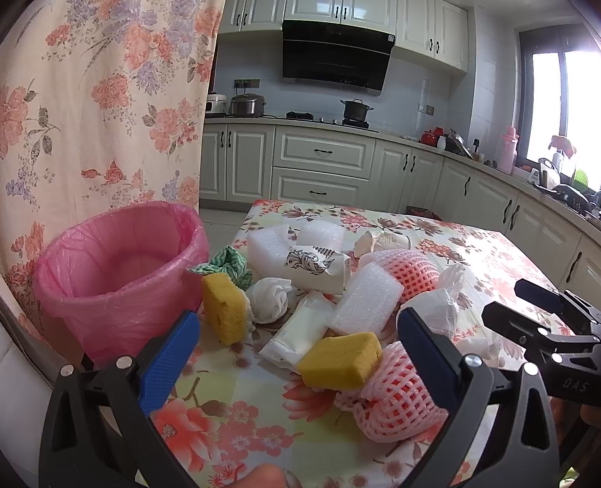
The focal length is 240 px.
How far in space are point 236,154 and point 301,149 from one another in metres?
0.509

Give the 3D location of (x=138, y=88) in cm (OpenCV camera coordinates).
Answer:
(-32.5, -31.2, 32.3)

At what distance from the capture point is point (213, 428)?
0.147 meters

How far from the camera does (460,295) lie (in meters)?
0.325

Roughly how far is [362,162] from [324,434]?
5.789 ft

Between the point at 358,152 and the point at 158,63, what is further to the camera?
the point at 358,152

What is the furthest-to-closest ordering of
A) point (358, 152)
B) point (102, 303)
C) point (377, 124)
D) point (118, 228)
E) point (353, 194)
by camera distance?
point (377, 124)
point (353, 194)
point (358, 152)
point (118, 228)
point (102, 303)

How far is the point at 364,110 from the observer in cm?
169.7

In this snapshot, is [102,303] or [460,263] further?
[460,263]

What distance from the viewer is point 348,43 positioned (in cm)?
142.9

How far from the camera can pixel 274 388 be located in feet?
0.630

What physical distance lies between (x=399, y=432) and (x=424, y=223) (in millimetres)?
549

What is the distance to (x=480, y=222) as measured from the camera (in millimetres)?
1119

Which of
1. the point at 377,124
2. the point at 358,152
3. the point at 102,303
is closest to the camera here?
the point at 102,303

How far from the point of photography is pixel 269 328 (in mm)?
253

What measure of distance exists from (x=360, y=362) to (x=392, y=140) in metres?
1.751

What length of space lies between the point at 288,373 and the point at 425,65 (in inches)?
103.13

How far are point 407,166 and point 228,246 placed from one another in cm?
176.4

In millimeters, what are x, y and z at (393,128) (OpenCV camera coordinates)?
(883, -1090, 1968)

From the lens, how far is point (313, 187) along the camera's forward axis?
1817 millimetres

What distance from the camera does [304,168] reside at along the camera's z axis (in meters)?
1.754

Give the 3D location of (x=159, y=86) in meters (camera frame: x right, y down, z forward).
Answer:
(-0.321, -0.359, 0.389)

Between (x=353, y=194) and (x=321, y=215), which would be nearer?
(x=321, y=215)
